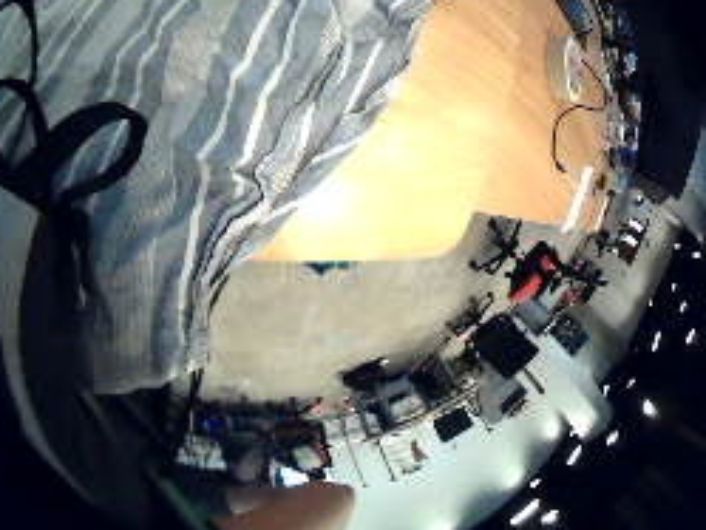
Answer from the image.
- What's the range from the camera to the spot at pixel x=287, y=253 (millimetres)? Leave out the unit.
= 149
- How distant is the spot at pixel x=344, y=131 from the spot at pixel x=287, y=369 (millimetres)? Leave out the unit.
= 2278
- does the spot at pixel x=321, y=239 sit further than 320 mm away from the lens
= No.
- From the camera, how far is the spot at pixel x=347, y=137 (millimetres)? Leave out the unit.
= 108
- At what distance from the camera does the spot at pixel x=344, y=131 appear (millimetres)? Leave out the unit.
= 106
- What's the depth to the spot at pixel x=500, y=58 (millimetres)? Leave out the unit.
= 103
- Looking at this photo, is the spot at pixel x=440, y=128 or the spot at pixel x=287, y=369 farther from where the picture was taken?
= spot at pixel x=287, y=369
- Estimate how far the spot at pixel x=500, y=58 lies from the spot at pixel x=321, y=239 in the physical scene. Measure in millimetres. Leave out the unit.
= 206
